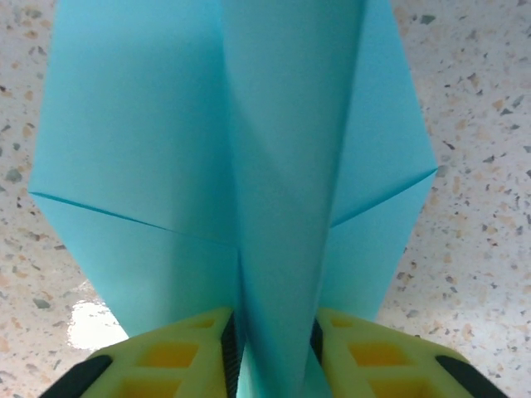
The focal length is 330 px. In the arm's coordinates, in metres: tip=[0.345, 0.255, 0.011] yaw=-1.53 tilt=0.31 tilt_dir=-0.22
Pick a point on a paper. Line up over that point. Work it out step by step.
Paper: at (235, 157)
Spot straight below the gripper: (271, 322)
Gap right in the image ≈ -0.009 m
Gap up in the image ≈ 0.047 m
Image right, in the arm's axes = (cos(yaw), sin(yaw)) = (cos(-1.53), sin(-1.53)) = (0.041, -0.999)
Image up, in the arm's axes = (-sin(yaw), cos(yaw)) = (0.999, 0.041)
Move = gap right × image right + gap up × image up = -0.009 × (0.041, -0.999) + 0.047 × (0.999, 0.041) = (0.047, 0.011) m
New position = tip + move = (0.345, 0.255) + (0.047, 0.011) = (0.392, 0.266) m
Length of the move = √(0.047² + 0.011²) = 0.048 m
Lined up before moving (within 0.02 m)? 0.048 ≥ 0.02, so no
